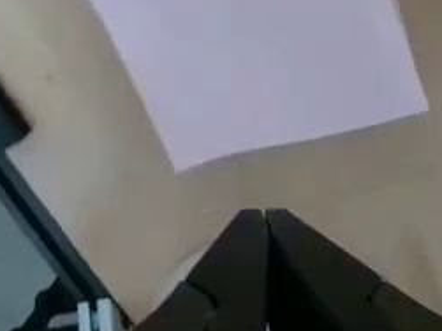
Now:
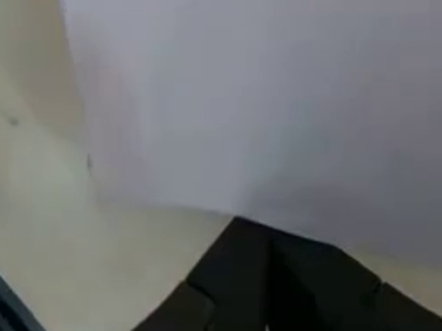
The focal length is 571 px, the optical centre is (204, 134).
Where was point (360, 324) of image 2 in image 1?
on the gripper
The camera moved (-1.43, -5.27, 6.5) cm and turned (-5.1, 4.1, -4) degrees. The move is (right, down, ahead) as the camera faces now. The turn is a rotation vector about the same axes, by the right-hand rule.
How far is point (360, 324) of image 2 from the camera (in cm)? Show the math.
In image 1: it moves with the camera, so can't triangulate
Depth by eye ≈ 6.2 cm
